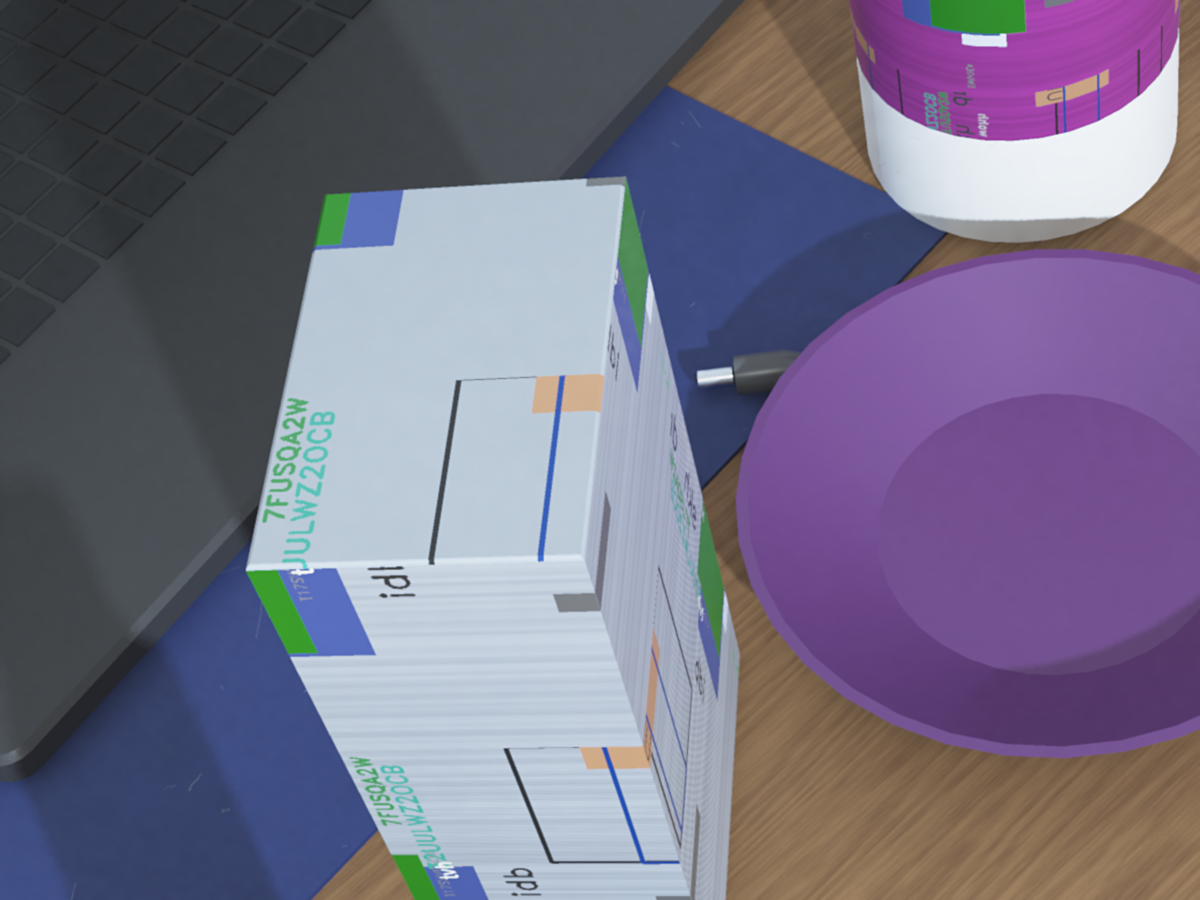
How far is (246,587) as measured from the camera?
635mm

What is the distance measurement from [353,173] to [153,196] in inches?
2.42

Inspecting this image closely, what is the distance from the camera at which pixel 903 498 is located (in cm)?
61.3

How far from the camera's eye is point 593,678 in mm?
437

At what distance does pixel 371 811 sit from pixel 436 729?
0.126 feet

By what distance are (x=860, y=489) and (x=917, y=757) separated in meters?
0.077

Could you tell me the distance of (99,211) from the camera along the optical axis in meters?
0.715

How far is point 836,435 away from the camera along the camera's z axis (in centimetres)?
61.7

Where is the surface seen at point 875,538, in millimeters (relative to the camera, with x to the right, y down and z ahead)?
(70, 23, 606)

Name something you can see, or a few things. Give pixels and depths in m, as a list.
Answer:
- plate (993, 504): 0.606 m
- plug (748, 372): 0.637 m

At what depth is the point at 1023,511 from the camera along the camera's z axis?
0.604m

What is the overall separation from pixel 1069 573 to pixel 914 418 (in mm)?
62

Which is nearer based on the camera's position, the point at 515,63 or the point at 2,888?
the point at 2,888

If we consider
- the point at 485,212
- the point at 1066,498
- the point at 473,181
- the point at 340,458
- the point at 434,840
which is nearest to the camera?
the point at 340,458

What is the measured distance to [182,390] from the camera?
666 millimetres

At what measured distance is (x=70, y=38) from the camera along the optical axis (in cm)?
76.7

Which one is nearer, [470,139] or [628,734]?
[628,734]

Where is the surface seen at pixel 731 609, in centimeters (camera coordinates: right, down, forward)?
(3.3, 4.1, 60.6)
